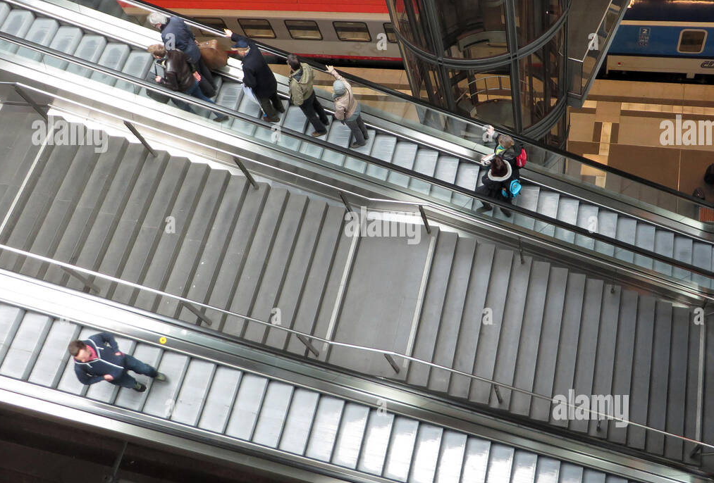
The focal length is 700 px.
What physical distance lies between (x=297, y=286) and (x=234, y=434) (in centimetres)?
228

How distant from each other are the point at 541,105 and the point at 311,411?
322 inches

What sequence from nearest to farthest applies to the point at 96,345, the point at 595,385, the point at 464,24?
1. the point at 96,345
2. the point at 595,385
3. the point at 464,24

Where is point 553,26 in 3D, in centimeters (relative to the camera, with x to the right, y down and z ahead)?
(346, -378, 1229)

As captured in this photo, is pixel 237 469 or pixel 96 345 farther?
pixel 237 469

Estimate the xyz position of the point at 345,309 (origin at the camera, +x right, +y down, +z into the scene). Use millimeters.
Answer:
(-159, 976, 10038)

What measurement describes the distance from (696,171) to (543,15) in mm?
7071

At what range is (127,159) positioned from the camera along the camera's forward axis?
10572 mm

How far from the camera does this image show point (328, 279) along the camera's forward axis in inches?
400

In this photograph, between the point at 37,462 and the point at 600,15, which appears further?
the point at 600,15

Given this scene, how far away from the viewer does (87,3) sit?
11.3 meters

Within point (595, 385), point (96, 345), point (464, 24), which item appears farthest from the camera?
point (464, 24)

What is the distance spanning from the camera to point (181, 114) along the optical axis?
10.3m

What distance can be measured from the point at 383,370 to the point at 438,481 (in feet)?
5.32

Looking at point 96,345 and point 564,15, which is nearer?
point 96,345

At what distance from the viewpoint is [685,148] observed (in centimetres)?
1696

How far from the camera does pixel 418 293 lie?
10154 millimetres

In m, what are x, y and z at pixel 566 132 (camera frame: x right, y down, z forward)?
(4.74, -2.46, 15.77)

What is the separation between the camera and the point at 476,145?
37.9ft

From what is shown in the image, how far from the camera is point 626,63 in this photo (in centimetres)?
1676

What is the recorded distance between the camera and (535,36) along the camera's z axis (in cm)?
1220

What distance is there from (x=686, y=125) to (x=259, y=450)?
13831mm

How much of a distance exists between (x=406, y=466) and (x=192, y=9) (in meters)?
12.8
